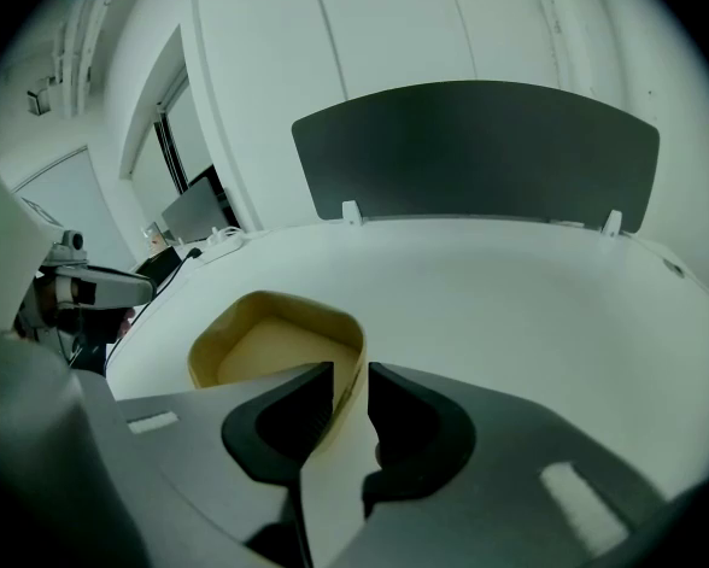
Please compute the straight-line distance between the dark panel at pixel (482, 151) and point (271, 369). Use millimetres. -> Best guess: 434 mm.
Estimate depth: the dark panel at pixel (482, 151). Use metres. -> It's roughly 0.227 m from the lens.
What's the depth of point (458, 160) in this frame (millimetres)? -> Somewhere near 255 mm.
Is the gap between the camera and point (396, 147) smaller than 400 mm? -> Yes.
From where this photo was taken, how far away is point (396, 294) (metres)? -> 0.218 m from the camera.
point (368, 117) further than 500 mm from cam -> No.
